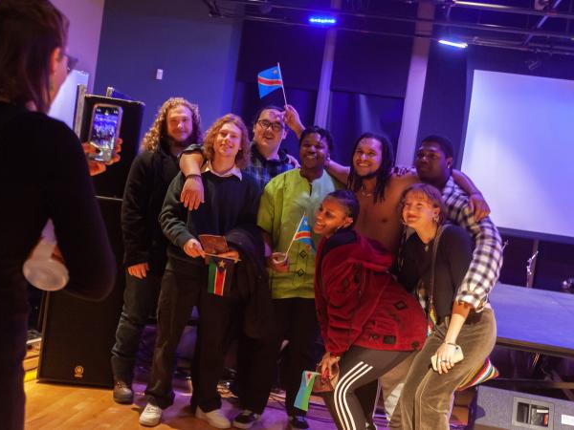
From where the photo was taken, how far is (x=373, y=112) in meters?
8.31

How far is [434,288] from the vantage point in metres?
2.92

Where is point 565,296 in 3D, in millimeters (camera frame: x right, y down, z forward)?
(2630, 772, 6348)

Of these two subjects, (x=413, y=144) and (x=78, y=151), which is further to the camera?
(x=413, y=144)

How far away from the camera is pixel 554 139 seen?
775 cm

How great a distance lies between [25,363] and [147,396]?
967 millimetres

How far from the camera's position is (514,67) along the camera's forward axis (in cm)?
820

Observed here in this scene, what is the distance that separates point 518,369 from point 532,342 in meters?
1.84

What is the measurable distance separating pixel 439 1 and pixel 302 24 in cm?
176

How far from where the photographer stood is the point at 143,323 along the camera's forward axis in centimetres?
388

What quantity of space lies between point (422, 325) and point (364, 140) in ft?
3.43

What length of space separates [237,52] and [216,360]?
5517mm

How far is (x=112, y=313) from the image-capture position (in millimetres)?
3967

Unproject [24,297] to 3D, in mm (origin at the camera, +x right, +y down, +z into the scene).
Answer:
(-472, 149, 1183)

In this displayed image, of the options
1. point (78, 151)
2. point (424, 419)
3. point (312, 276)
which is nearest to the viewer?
point (78, 151)

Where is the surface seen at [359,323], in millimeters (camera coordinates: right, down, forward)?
(314, 473, 2908)

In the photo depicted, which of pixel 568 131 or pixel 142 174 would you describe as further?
pixel 568 131

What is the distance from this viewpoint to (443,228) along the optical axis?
115 inches

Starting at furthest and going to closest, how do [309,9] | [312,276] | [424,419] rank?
[309,9]
[312,276]
[424,419]

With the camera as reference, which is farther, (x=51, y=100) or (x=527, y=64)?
(x=527, y=64)

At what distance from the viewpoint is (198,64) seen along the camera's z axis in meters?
7.98

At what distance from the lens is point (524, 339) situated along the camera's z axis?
3.75 m

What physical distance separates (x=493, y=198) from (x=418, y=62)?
189cm
